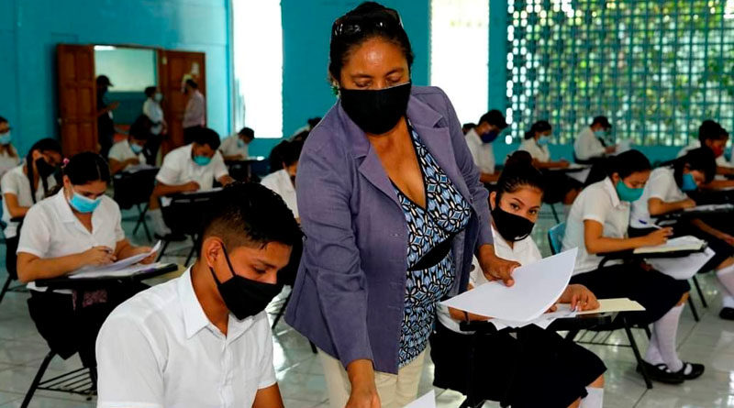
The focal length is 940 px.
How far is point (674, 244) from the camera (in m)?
4.34
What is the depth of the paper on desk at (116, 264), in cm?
369.3
